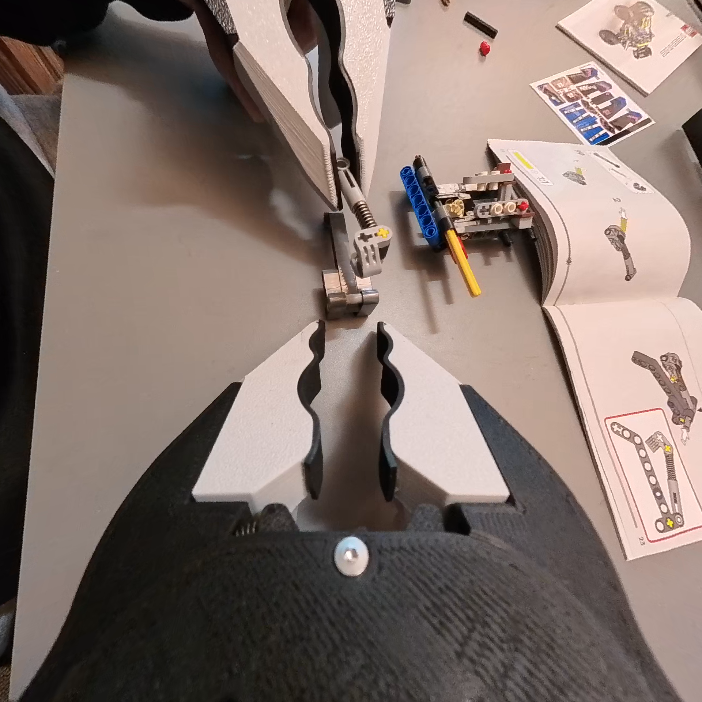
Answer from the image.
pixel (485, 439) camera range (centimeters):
7.5
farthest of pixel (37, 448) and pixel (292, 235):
pixel (292, 235)
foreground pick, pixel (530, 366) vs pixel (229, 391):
pixel (229, 391)
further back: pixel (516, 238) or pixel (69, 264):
pixel (516, 238)
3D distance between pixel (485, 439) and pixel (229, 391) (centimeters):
7.3
